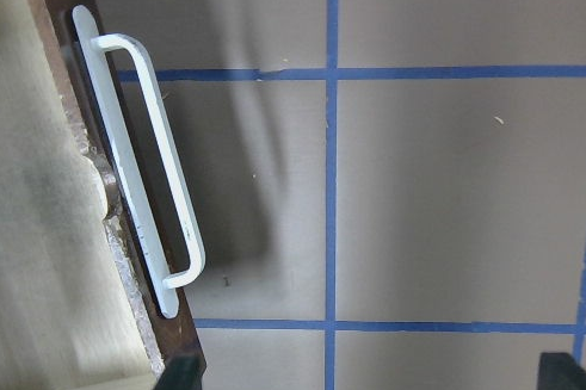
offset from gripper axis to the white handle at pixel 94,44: Left 158 mm, up 112 mm
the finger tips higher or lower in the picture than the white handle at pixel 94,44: Lower
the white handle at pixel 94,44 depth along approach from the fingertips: 203 mm
